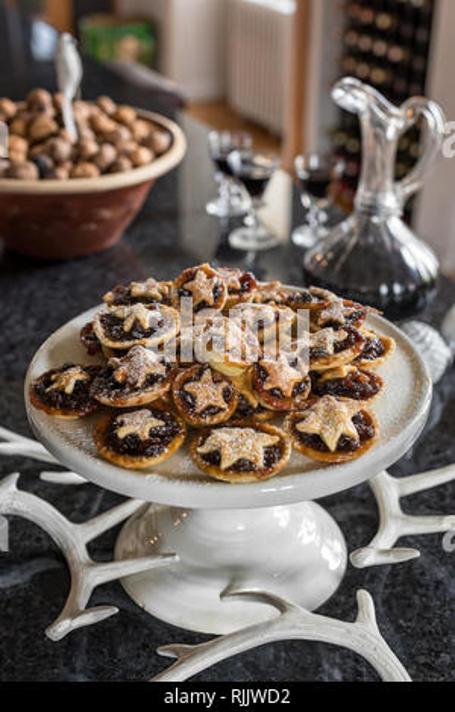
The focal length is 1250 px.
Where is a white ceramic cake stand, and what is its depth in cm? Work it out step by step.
Position in the image: (235, 512)
Edges: (72, 470), (414, 440)
Size in pixels = √((414 - 72)² + (470 - 440)²) = 343 px
Real size ≈ 28.6 cm
Depth = focal length · real size / size in pixels = 1250 · 28.6 / 343 = 104.2 cm
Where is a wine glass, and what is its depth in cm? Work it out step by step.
Position in the image: (255, 188)
Edges: (252, 250), (254, 152)
Size in pixels = √((254 - 252)² + (250 - 152)²) = 98 px
Real size ≈ 12.7 cm
Depth = focal length · real size / size in pixels = 1250 · 12.7 / 98 = 162.0 cm
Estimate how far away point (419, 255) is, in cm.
135.3
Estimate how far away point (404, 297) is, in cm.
134.2
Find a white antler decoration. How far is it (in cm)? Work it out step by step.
Position in the image: (288, 630)
Edges: (158, 649), (379, 633)
Size in pixels = √((379 - 158)² + (649 - 633)²) = 222 px
Real size ≈ 16.9 cm
Depth = focal length · real size / size in pixels = 1250 · 16.9 / 222 = 95.2 cm
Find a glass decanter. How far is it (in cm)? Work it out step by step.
Position in the image: (379, 211)
Edges: (373, 305), (389, 102)
Size in pixels = √((389 - 373)² + (305 - 102)²) = 204 px
Real size ≈ 21.8 cm
Depth = focal length · real size / size in pixels = 1250 · 21.8 / 204 = 133.6 cm
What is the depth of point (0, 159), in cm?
148.4
